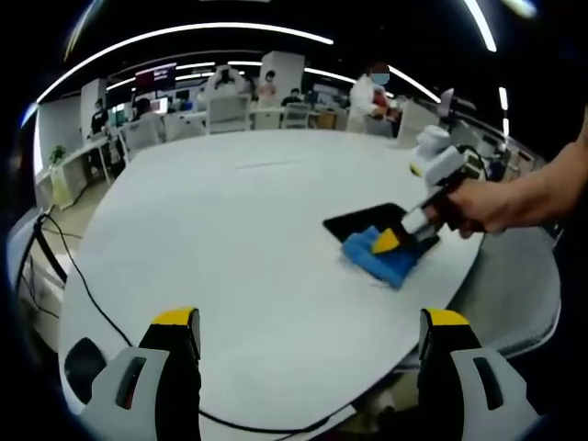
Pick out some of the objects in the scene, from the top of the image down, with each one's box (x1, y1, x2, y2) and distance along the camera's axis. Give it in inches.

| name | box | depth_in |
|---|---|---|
| white office chair | [206, 95, 251, 134] | 68.7 |
| computer monitor | [151, 96, 168, 115] | 70.8 |
| white office chair | [397, 101, 439, 149] | 43.0 |
| white office chair | [282, 103, 311, 129] | 119.0 |
| white office chair | [164, 114, 206, 141] | 79.6 |
| black tablet | [322, 203, 439, 250] | 15.6 |
| blue cloth | [342, 226, 430, 288] | 10.1 |

